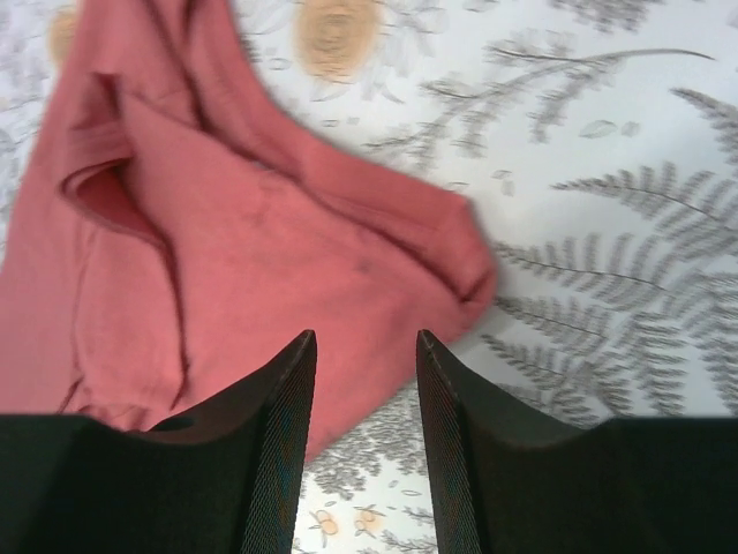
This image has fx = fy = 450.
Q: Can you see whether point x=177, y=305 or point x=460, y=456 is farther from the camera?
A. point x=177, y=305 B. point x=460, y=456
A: A.
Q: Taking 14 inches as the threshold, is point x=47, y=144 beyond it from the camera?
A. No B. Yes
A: A.
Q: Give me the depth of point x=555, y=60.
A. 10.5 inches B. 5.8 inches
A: B.
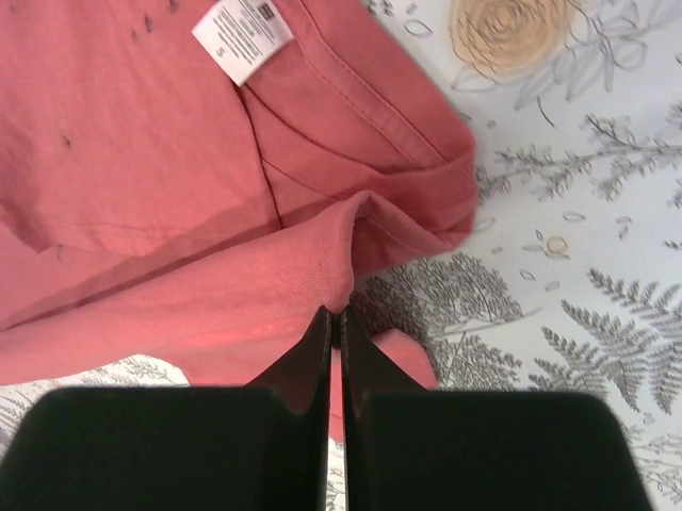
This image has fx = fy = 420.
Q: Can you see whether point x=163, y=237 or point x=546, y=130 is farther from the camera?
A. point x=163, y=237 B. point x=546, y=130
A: A.
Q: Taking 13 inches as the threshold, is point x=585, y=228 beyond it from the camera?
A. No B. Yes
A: A.
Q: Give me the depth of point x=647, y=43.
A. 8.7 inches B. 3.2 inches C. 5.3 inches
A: C.
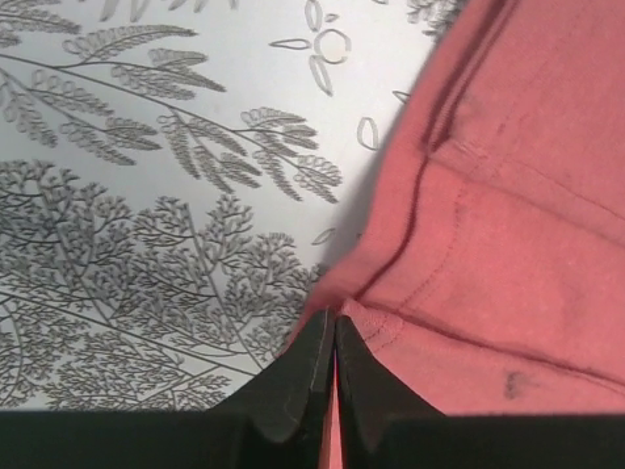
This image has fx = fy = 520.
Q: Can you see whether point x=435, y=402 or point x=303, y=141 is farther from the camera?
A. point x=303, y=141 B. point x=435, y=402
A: A.
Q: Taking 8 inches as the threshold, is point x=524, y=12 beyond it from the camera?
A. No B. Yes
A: A.
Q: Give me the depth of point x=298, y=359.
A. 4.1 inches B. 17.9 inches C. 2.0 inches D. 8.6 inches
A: A.
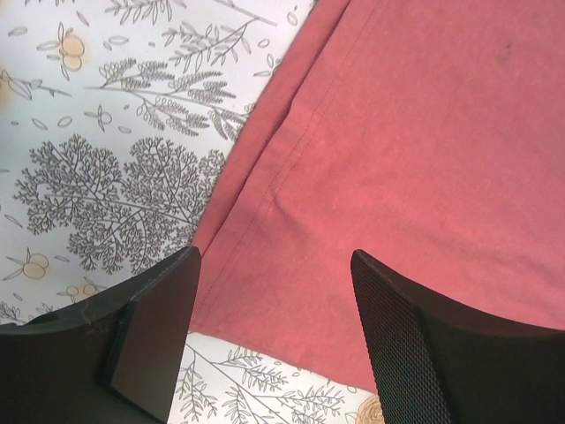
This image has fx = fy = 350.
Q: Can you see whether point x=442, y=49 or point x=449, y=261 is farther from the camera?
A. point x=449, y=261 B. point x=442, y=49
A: A.
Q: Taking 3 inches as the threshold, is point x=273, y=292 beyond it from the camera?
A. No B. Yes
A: B.
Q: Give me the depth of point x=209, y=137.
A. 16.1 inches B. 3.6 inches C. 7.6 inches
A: C.
